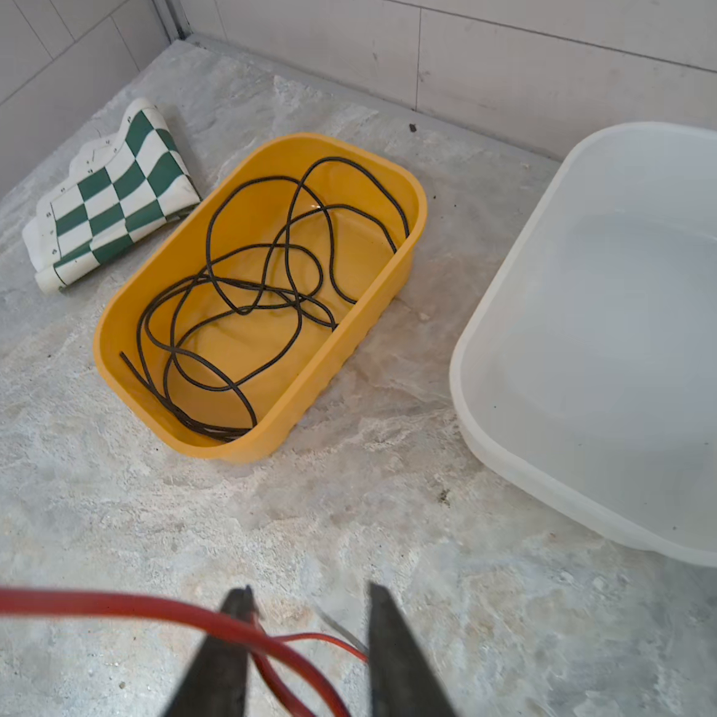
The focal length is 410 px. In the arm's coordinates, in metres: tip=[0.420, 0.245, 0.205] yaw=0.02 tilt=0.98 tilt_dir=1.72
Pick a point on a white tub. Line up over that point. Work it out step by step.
White tub: pixel (460, 362)
Spot straight below the gripper: (360, 617)
Gap right in the image ≈ 0.069 m
Gap up in the image ≈ 0.117 m
Image right, in the arm's axes = (cos(yaw), sin(yaw)) = (cos(0.02), sin(0.02)) = (1.000, 0.020)
Image up, in the arm's axes = (-sin(yaw), cos(yaw)) = (-0.020, 1.000)
Move = gap right * image right + gap up * image up = 0.069 * (1.000, 0.020) + 0.117 * (-0.020, 1.000) = (0.067, 0.118) m
New position = tip + move = (0.420, 0.245) + (0.067, 0.118) = (0.487, 0.363) m
Length of the move = sqrt(0.067^2 + 0.118^2) = 0.136 m
Already lined up (within 0.02 m)? 0.136 >= 0.02, so no
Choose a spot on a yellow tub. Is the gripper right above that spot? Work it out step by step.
Yellow tub: pixel (419, 202)
Spot straight below the gripper: (360, 617)
Gap right in the image ≈ 0.063 m
Gap up in the image ≈ 0.234 m
Image right, in the arm's axes = (cos(yaw), sin(yaw)) = (cos(0.02), sin(0.02)) = (1.000, 0.020)
Image up, in the arm's axes = (-sin(yaw), cos(yaw)) = (-0.020, 1.000)
Move = gap right * image right + gap up * image up = 0.063 * (1.000, 0.020) + 0.234 * (-0.020, 1.000) = (0.058, 0.235) m
New position = tip + move = (0.420, 0.245) + (0.058, 0.235) = (0.478, 0.480) m
Length of the move = sqrt(0.058^2 + 0.235^2) = 0.242 m
Lined up (within 0.02 m)? 0.242 >= 0.02, so no
